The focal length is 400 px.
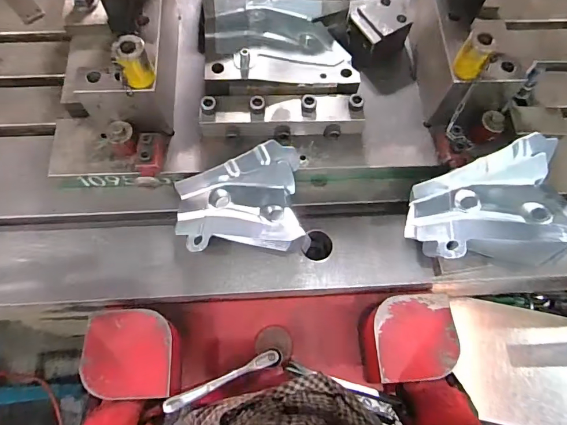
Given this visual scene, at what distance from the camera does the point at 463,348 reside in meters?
0.825

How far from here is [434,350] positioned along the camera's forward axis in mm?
542

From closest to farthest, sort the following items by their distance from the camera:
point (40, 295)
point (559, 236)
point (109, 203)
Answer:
point (559, 236) < point (40, 295) < point (109, 203)

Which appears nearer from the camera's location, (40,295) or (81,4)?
(40,295)

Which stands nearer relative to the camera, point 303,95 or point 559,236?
point 559,236

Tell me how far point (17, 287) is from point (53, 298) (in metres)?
0.054

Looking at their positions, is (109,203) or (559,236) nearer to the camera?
(559,236)

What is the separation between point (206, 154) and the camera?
24.72 inches

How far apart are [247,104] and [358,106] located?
17.1cm

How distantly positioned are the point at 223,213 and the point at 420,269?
0.318 meters

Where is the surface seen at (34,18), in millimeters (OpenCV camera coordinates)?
(-477, -370, 761)

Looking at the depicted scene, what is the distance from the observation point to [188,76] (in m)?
0.671

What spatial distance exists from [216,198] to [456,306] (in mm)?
566

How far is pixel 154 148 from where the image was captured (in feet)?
1.970

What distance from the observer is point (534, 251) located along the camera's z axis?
54.8cm

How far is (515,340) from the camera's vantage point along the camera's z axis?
78.6 centimetres

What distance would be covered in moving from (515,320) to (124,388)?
746 millimetres

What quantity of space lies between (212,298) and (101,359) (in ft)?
0.553

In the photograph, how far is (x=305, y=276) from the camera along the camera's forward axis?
2.006ft

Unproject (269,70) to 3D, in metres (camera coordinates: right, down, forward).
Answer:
(-0.022, -0.221, 0.619)

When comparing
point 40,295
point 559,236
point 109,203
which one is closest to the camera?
point 559,236

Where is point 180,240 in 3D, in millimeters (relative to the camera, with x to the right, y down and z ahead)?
(-158, 43, 607)

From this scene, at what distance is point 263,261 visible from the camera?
2.014 feet
